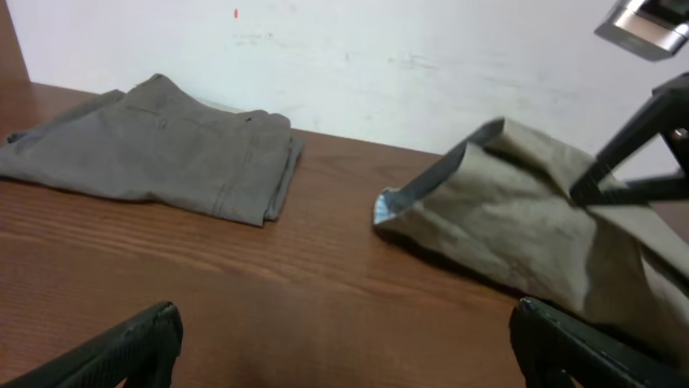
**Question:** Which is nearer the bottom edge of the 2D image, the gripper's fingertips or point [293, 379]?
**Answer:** point [293, 379]

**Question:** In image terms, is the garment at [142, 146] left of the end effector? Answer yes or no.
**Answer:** yes

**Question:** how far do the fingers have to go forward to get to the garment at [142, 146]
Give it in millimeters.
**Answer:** roughly 334 mm

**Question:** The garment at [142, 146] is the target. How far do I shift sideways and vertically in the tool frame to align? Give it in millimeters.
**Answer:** 249 mm to the left; 61 mm down

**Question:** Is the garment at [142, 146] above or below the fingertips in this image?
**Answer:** above

